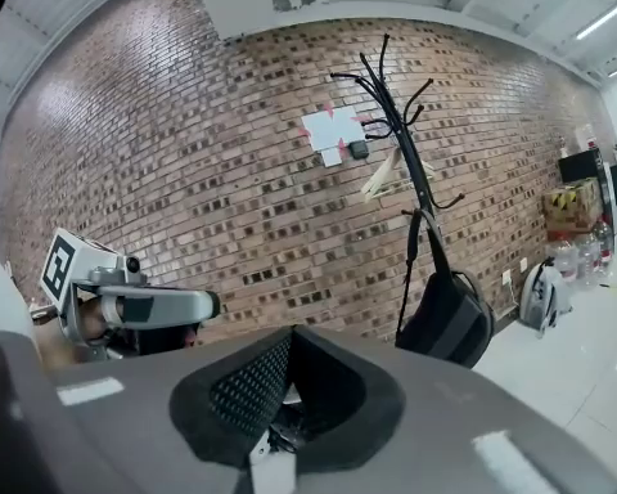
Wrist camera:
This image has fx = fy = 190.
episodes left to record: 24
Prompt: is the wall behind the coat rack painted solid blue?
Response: no, it's brick

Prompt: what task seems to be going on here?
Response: not clear, maybe handling a gripper device

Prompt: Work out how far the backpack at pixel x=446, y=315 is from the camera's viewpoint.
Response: Roughly 53.1 cm.

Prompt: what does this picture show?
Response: a fisheye view of a room with a brick wall, a black coat rack with a dark bag hanging on it, a gripper-like device with a black and white marker on the left, and some boxes and bottles off to the right.

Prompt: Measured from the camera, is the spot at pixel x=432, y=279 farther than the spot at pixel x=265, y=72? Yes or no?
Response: no

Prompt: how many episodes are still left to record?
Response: 24 episodes

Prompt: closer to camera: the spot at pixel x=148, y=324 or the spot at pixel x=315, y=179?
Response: The closer one is the spot at pixel x=148, y=324.

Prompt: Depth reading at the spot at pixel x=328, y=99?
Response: It's 91.1 cm away.

